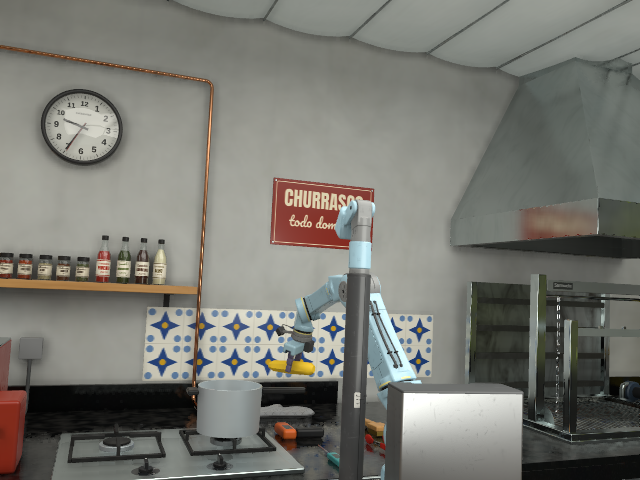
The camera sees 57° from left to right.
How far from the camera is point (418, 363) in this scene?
282.3 centimetres

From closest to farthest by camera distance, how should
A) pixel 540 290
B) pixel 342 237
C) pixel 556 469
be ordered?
pixel 342 237
pixel 556 469
pixel 540 290

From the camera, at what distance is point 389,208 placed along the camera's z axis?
9.253ft

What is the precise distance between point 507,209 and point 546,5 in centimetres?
82.9

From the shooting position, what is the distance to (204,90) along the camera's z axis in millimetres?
2532

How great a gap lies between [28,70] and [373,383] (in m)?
1.978

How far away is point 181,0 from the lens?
8.136 ft

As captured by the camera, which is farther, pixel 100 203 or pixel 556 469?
pixel 100 203

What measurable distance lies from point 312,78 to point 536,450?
1.807 m

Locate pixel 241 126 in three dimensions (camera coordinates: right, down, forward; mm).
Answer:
(-346, -500, 2582)

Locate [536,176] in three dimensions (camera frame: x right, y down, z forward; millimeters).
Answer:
(920, -270, 2489)

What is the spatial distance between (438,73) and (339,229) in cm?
191.0

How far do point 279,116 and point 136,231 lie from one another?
31.95 inches

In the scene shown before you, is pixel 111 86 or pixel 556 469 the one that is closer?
pixel 556 469

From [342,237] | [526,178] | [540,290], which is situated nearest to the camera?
[342,237]

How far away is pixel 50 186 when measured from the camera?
90.35 inches

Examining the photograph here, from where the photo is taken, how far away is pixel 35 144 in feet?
7.494

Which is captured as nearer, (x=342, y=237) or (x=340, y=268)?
(x=342, y=237)

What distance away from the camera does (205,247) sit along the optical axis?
249.7cm

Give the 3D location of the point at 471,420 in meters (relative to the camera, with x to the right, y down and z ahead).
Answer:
(0.299, 0.357, 1.157)

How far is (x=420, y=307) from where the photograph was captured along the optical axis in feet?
9.355

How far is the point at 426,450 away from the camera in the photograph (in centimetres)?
113.5

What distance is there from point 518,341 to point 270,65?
1.767 m
